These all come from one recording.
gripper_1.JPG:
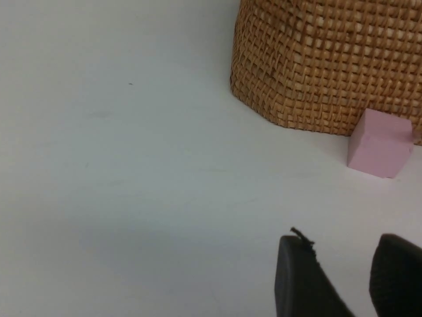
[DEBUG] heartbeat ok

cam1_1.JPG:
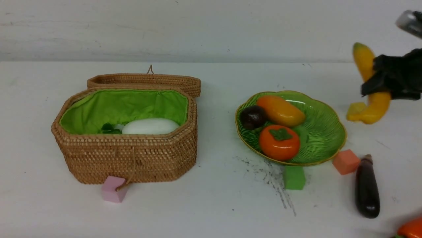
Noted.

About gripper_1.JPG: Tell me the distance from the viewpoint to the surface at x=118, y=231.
9.3 in
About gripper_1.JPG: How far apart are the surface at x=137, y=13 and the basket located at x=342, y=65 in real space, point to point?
9.9 in
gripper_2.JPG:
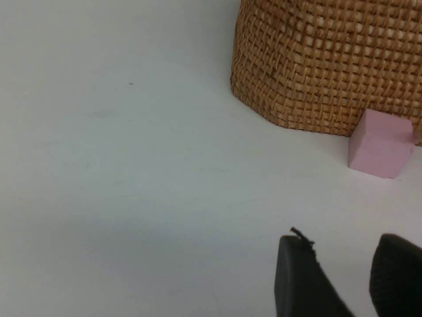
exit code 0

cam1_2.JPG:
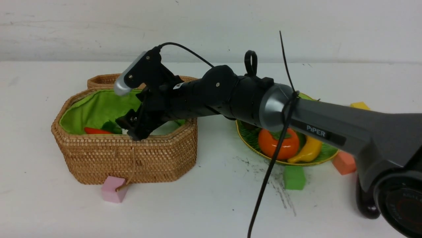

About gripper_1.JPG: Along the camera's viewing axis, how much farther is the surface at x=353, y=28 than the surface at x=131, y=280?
2.2 in
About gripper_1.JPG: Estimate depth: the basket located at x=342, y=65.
11.4 in
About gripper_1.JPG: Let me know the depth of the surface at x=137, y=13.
17.4 in
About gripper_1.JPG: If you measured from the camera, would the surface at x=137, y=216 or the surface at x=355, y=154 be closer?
the surface at x=137, y=216
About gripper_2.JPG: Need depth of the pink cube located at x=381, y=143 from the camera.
11.5 in
